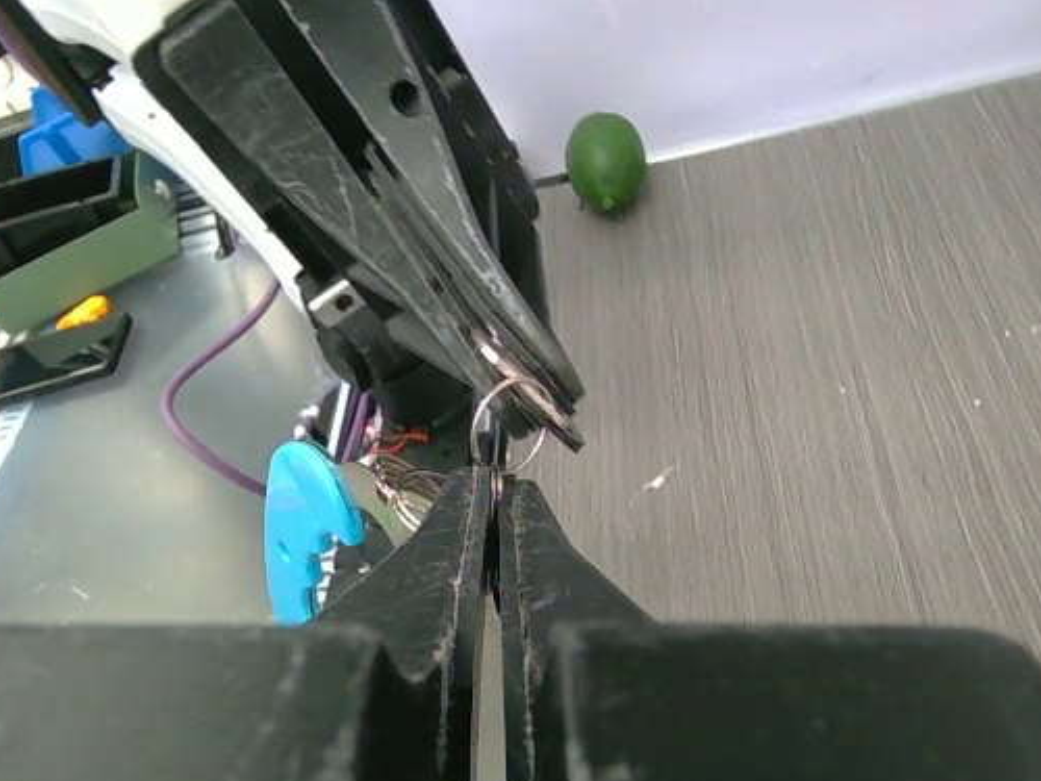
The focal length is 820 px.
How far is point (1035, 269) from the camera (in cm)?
50.3
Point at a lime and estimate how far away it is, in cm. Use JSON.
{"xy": [604, 150], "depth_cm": 63.1}
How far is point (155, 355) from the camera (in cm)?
74.7
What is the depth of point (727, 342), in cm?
54.5
